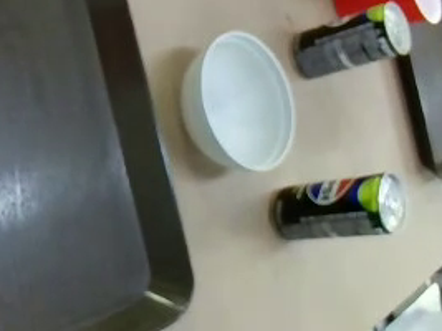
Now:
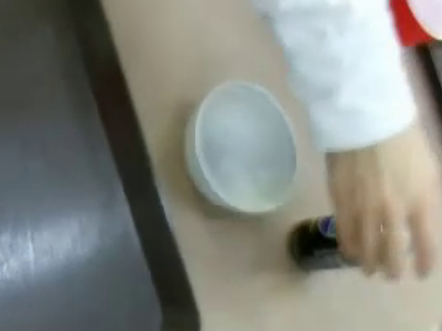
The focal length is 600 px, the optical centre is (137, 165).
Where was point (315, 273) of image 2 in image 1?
[297, 242]
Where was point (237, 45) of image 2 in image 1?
out of view
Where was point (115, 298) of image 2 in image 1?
[103, 254]
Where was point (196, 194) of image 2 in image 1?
[189, 145]
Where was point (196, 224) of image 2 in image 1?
[186, 177]
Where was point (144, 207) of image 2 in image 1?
[140, 156]
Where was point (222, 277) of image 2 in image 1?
[209, 239]
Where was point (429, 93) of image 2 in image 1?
[399, 76]
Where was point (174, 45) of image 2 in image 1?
out of view
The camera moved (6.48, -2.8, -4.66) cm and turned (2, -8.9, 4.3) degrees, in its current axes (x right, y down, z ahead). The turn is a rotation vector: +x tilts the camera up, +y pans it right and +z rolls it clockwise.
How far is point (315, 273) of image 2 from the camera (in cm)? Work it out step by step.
Match in image 1: (297, 242)
Lens distortion: too large to triangulate
Depth ≈ 57.3 cm
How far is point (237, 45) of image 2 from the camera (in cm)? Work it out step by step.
Match in image 1: out of view, so can't triangulate
Depth ≈ 57.8 cm
